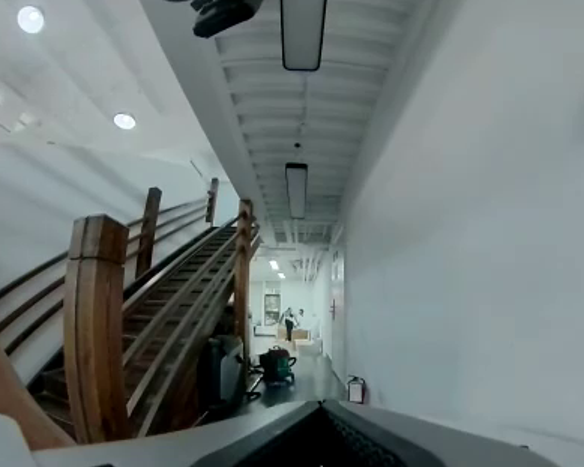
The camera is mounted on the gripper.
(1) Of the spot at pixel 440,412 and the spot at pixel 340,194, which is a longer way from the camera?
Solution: the spot at pixel 340,194
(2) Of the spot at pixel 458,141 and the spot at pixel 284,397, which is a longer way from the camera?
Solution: the spot at pixel 284,397
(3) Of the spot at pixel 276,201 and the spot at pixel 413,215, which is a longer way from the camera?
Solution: the spot at pixel 276,201
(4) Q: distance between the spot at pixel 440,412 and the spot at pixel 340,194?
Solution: about 289 cm
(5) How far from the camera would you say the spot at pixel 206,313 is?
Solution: about 190 cm
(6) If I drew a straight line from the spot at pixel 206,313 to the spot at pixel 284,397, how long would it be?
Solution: about 131 cm
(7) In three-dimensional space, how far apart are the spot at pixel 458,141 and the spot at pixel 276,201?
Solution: about 298 cm
